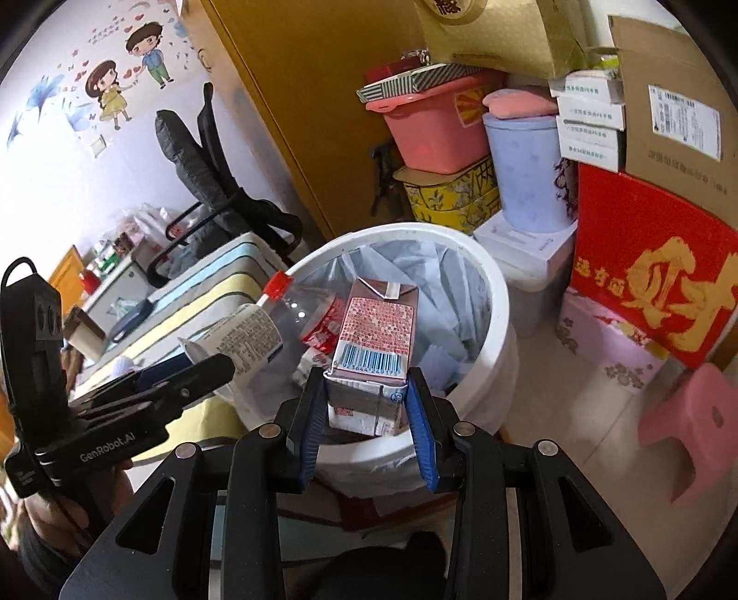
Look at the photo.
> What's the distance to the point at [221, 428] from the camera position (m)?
around 0.196 m
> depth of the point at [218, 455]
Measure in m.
around 0.069 m
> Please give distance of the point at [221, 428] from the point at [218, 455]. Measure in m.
around 0.156 m
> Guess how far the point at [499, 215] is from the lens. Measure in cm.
around 60.9 cm
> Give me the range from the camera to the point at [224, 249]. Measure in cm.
around 47.3 cm
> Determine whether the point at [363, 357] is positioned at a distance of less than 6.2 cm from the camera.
no
